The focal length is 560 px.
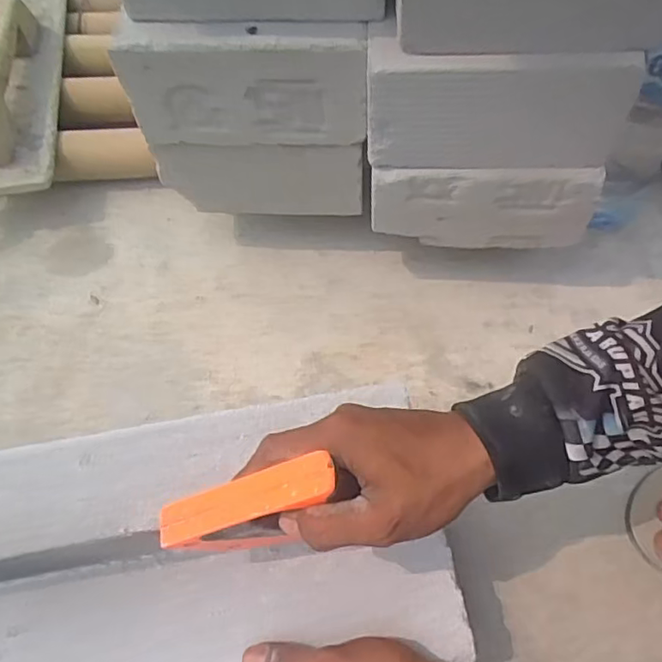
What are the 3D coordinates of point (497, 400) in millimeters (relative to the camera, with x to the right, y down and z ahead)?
(95, 39, 320)

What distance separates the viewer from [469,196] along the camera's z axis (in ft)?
1.608

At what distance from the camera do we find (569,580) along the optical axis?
1.497 ft

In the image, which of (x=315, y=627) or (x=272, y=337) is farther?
(x=272, y=337)

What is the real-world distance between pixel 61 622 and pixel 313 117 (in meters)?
0.410

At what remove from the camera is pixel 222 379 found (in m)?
0.558

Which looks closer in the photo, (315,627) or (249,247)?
(315,627)

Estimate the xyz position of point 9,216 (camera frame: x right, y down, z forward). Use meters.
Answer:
(-0.378, -0.136, 0.669)

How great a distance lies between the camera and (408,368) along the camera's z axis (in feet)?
1.835

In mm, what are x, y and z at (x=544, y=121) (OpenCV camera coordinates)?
(164, -162, 420)

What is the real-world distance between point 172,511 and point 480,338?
0.359 metres

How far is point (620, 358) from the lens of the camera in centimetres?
30.3

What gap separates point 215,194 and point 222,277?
3.88 inches

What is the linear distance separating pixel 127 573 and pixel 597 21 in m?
0.499

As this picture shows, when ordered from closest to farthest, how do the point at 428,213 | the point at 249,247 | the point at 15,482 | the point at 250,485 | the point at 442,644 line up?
the point at 250,485 → the point at 442,644 → the point at 15,482 → the point at 428,213 → the point at 249,247

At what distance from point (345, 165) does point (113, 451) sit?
12.34 inches

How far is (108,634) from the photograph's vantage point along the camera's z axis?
1.240ft

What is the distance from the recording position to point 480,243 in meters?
0.546

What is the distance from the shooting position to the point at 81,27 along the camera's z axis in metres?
0.778

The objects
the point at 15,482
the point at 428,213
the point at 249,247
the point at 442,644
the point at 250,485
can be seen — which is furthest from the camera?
the point at 249,247

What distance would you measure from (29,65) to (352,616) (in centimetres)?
72.9

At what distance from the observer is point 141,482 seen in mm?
428

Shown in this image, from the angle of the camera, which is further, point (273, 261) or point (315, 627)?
point (273, 261)
